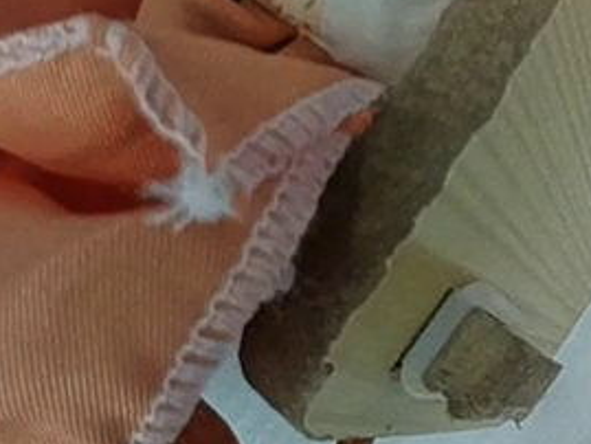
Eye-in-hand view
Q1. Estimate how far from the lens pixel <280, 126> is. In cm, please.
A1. Its depth is about 5.4 cm.

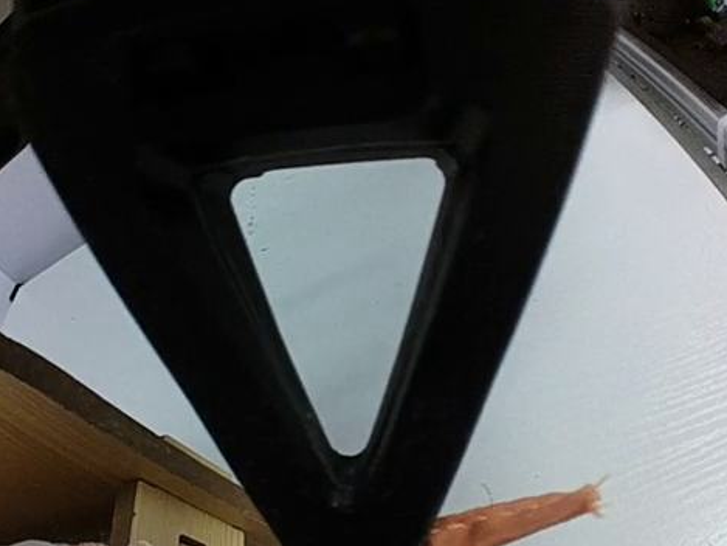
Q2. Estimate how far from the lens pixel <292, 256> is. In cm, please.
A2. Its depth is about 35.0 cm.

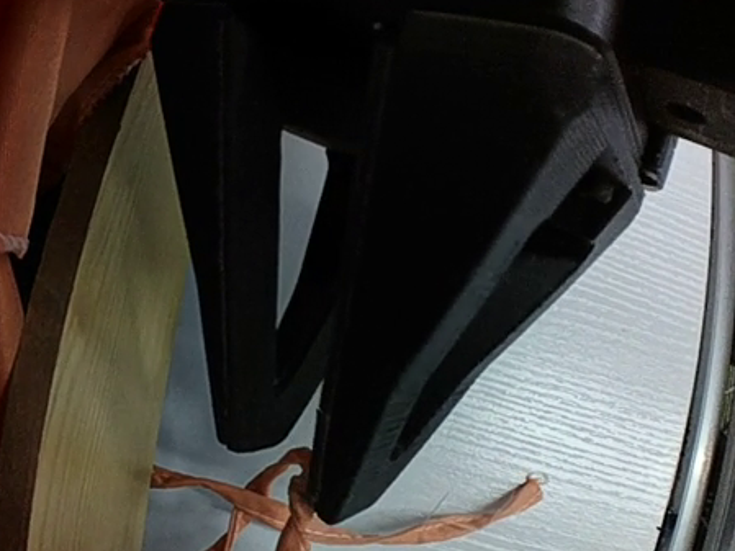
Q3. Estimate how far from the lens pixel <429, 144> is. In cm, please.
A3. Its depth is about 5.7 cm.

